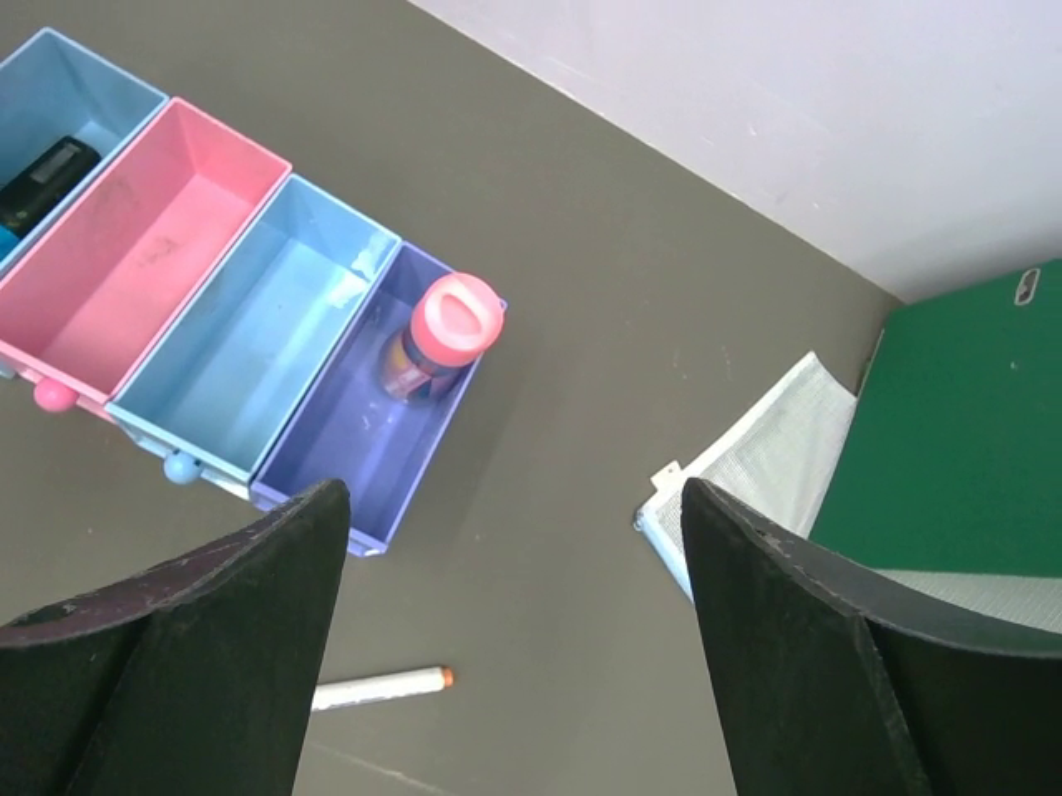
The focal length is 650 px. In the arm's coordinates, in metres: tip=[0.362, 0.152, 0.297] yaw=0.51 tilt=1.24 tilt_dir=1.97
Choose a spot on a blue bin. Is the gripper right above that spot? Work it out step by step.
Blue bin: at (211, 397)
Going straight down, the gripper lands at: (367, 584)
Error right in the picture ≈ -0.103 m
Error up in the picture ≈ 0.105 m
Picture right, in the arm's axes = (cos(yaw), sin(yaw)) = (cos(0.51), sin(0.51)) = (0.873, 0.488)
Picture up, in the arm's axes = (-sin(yaw), cos(yaw)) = (-0.488, 0.873)
Move = error right * picture right + error up * picture up = -0.103 * (0.873, 0.488) + 0.105 * (-0.488, 0.873) = (-0.141, 0.041) m
New position = tip + move = (0.362, 0.152) + (-0.141, 0.041) = (0.221, 0.193) m
Length of the move = sqrt((-0.141)^2 + 0.041^2) = 0.147 m
Lined up (within 0.02 m)? 0.147 >= 0.02, so no
